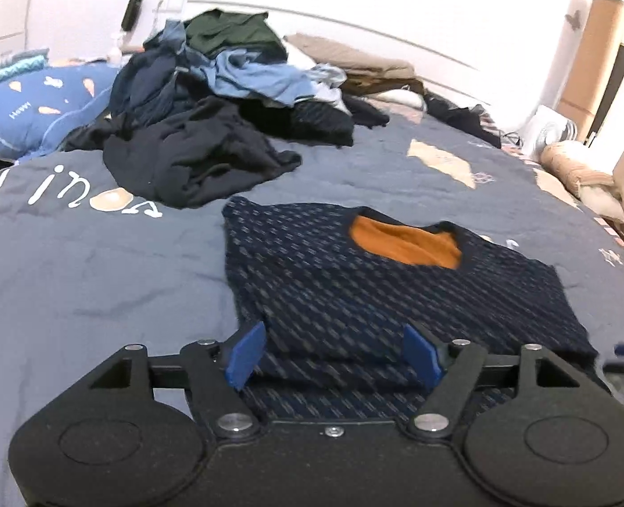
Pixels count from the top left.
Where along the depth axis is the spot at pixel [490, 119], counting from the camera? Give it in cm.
152.2 centimeters

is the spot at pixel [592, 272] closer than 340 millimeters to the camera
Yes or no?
no

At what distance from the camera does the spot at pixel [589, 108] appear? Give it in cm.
133.2 centimeters

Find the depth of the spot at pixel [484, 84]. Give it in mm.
1536 millimeters

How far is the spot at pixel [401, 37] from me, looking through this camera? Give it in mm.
1371 millimeters

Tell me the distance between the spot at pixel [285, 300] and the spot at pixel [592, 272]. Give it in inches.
25.5 inches

